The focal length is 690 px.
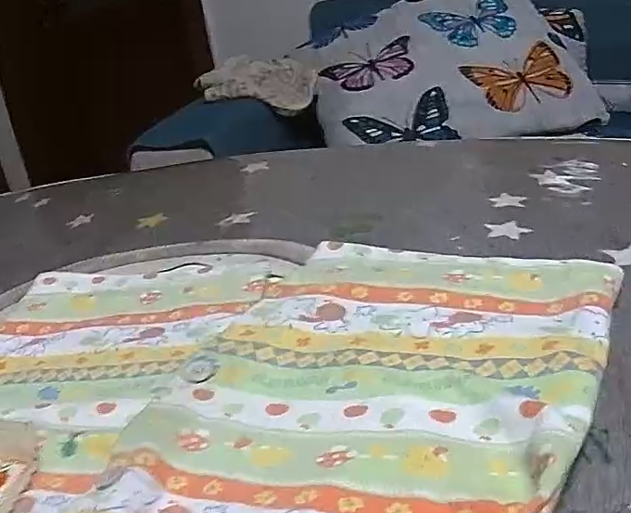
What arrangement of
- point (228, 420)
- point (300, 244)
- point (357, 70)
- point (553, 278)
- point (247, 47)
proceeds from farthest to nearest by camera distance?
point (247, 47) → point (357, 70) → point (300, 244) → point (553, 278) → point (228, 420)

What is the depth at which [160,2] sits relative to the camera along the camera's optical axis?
2.192 metres

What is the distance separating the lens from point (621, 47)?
1.583 meters

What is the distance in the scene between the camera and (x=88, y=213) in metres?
0.542

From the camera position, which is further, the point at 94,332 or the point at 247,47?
the point at 247,47

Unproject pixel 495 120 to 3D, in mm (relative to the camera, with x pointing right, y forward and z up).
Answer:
(367, 1403, 297)

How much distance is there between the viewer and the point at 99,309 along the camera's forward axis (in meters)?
0.374

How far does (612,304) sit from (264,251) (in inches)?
7.90

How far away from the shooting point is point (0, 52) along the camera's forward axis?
2248mm

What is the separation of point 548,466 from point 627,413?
49 millimetres

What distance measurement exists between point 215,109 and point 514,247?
1169mm

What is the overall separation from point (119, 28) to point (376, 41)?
3.720 feet

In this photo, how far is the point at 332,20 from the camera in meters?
1.821

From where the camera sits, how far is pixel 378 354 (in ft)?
0.904

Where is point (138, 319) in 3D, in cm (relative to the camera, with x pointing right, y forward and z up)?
(-9.3, 35.5, -3.1)

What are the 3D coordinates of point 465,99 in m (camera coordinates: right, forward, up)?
(0.308, 1.424, 0.342)

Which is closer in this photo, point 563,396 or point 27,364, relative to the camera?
point 563,396

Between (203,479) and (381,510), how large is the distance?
6.9cm

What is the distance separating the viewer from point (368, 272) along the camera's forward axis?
0.340 metres

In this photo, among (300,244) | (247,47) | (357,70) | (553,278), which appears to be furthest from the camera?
(247,47)

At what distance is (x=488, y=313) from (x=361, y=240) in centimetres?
11.8

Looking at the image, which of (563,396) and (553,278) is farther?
(553,278)

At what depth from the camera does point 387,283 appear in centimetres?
32.4
